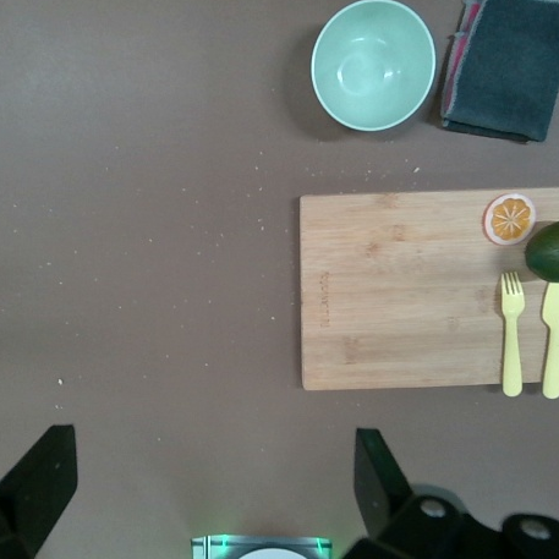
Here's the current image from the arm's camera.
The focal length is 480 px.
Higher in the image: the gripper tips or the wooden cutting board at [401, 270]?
the wooden cutting board at [401, 270]
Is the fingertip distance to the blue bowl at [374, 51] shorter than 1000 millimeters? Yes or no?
yes
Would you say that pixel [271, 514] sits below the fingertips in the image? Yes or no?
yes
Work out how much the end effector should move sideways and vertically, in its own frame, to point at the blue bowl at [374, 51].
right: 142 millimeters; up: 243 millimeters
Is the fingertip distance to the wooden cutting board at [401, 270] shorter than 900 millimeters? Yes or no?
yes
